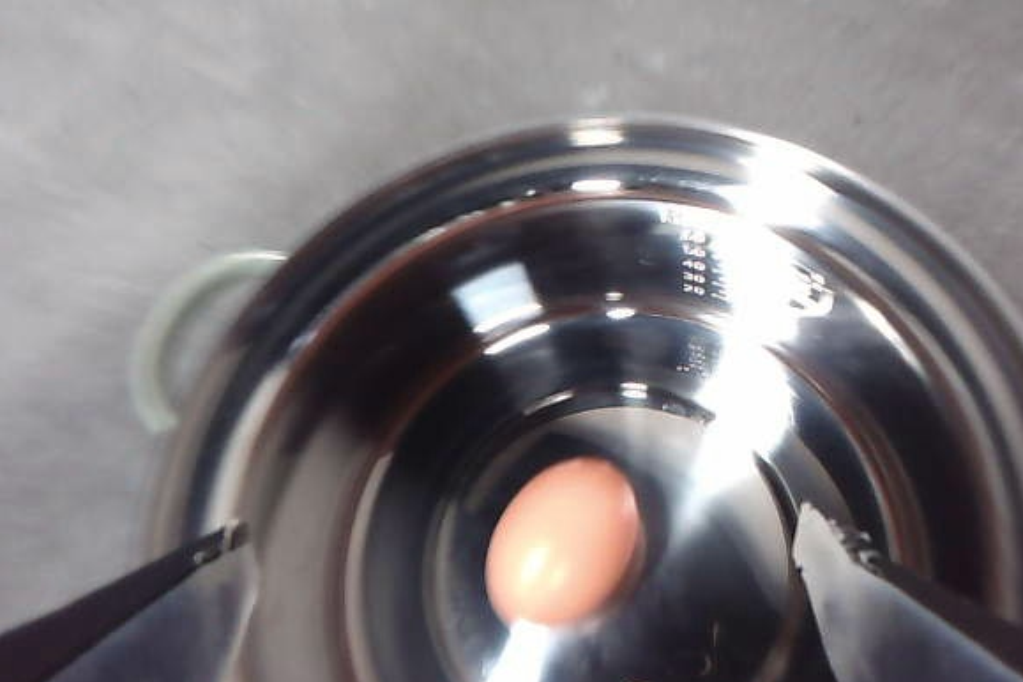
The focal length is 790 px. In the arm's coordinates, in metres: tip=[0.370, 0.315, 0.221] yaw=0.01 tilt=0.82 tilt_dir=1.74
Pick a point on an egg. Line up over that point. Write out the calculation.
Egg: at (566, 541)
Spot straight below the gripper: (606, 657)
Offset right in the picture ≈ -0.008 m
Offset up in the picture ≈ 0.028 m
Picture right, in the arm's axes = (cos(yaw), sin(yaw)) = (cos(0.01), sin(0.01)) = (1.000, 0.010)
Picture up, in the arm's axes = (-sin(yaw), cos(yaw)) = (-0.010, 1.000)
Move = offset right × picture right + offset up × picture up = -0.008 × (1.000, 0.010) + 0.028 × (-0.010, 1.000) = (-0.008, 0.028) m
Target = tip + move = (0.370, 0.315) + (-0.008, 0.028) = (0.362, 0.343) m
Distance to move = √((-0.008)² + 0.028²) = 0.029 m
Lined up before the move (within 0.02 m)? 0.029 ≥ 0.02, so no
